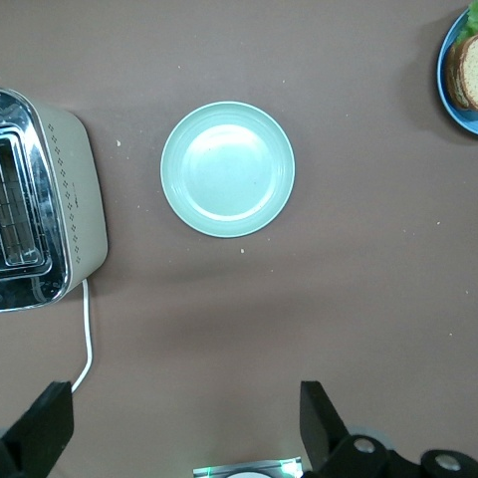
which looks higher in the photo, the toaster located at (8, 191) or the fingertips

the toaster located at (8, 191)

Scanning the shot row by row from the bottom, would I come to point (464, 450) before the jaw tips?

yes

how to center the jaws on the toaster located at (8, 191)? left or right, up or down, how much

left: 22.8cm / up: 9.7cm

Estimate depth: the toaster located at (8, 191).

44.7cm

